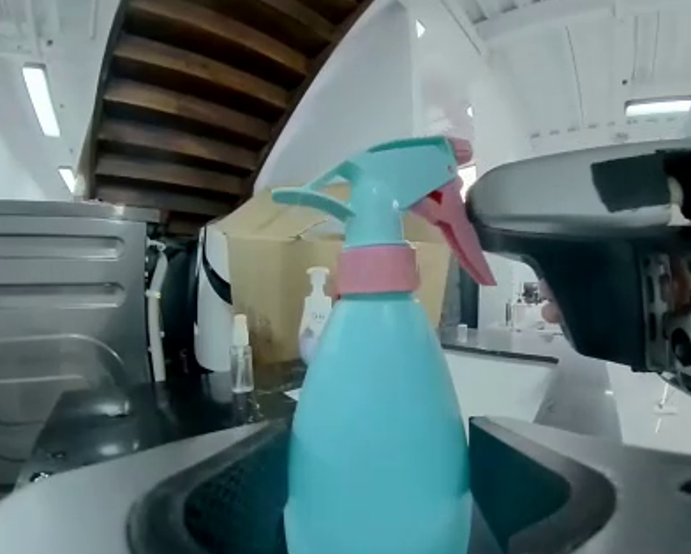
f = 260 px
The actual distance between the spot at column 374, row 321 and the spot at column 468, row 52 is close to 233.6 centimeters.
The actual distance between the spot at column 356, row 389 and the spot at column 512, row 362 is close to 51.1 centimeters.
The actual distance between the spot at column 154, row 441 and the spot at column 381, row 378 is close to 26.1 centimeters.
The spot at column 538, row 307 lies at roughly 130.9 centimeters from the camera.
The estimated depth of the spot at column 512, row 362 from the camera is 43.7 centimeters.
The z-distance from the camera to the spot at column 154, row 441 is 19.4 centimeters.
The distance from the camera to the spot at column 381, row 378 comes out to 6.0 centimeters.
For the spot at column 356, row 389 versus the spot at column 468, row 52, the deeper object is the spot at column 468, row 52.
